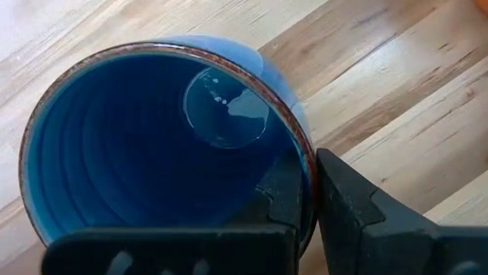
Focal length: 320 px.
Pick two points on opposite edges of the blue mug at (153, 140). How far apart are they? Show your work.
Real size: about 8.5 cm
Edge pixels: (24, 138), (310, 143)
Size in the image = sqrt((310 - 24)^2 + (143 - 138)^2) = 286 px
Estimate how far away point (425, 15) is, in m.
0.202
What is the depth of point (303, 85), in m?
0.204
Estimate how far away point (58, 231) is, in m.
0.098
